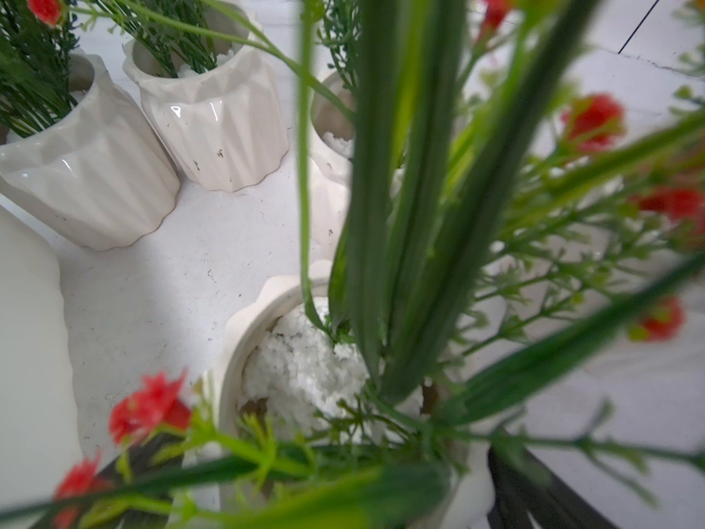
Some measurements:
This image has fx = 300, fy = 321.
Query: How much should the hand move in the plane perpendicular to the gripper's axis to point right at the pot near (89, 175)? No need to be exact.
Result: Left: 14 centimetres; up: 6 centimetres
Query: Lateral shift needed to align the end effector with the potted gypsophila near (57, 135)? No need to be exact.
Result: Left: 14 centimetres
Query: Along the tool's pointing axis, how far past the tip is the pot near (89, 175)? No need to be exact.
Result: About 11 centimetres
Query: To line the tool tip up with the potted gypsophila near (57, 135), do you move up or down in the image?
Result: Up
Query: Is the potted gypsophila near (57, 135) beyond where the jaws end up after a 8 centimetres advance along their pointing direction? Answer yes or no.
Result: Yes
